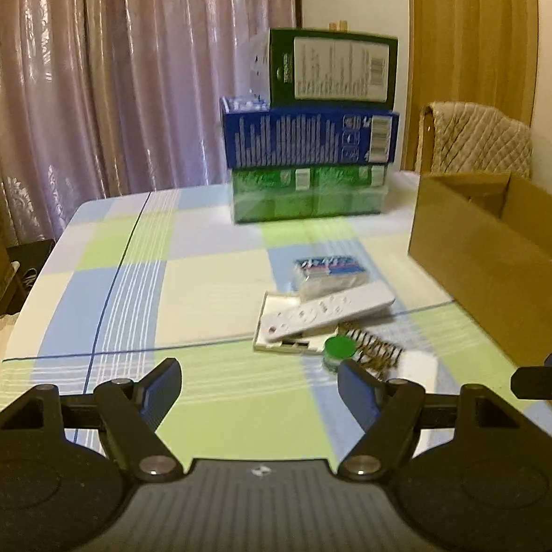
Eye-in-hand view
<question>quick check: the remote at pixel (353, 302) or the quilted cover at pixel (475, 139) closer to cam?
[A] the quilted cover
[B] the remote</question>
<answer>B</answer>
<question>how long the remote at pixel (353, 302) is?
[A] 7.2 centimetres
[B] 14.9 centimetres</question>
<answer>B</answer>
